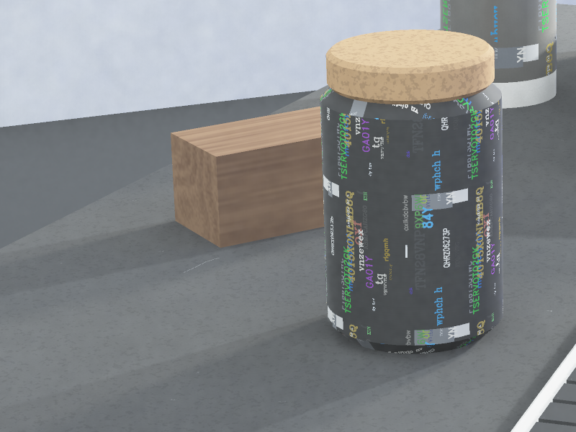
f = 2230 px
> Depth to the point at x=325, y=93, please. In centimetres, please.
about 91.2 cm
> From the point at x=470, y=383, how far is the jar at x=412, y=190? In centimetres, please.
about 8.0 cm
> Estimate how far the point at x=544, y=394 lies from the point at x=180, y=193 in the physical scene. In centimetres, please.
about 30.0 cm
